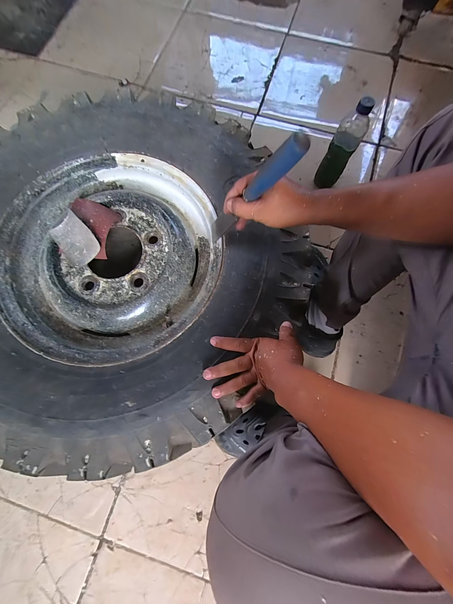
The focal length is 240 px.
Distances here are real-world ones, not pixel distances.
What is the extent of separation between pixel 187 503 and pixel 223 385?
0.347 meters

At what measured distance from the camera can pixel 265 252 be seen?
438 millimetres

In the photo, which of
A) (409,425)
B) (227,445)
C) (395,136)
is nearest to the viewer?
(409,425)

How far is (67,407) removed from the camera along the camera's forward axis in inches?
14.48

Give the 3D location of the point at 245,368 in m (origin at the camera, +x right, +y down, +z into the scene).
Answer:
(0.030, 0.105, 0.375)

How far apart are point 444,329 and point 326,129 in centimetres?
76.0

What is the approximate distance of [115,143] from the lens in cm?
51.0

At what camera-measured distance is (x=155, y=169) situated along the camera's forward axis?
52.2 cm

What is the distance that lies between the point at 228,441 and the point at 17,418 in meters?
0.369

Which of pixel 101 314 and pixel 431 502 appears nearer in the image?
pixel 431 502

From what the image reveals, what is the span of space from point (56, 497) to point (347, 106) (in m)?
1.415

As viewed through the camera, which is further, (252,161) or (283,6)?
(283,6)

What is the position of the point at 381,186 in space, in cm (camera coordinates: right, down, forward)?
(18.0, -13.4, 27.7)

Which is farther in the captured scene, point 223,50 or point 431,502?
point 223,50

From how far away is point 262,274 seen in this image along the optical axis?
422mm

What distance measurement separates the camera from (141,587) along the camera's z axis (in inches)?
18.87

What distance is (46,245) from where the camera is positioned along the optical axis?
47.2 cm

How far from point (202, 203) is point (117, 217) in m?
0.182

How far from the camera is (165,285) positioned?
461 mm

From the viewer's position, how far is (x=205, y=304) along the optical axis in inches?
17.38

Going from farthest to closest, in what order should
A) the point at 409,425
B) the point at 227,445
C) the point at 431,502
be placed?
the point at 227,445
the point at 409,425
the point at 431,502

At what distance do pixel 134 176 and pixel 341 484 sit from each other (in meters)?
0.628

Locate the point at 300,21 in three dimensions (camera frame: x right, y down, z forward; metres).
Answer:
(0.284, -1.075, 0.913)
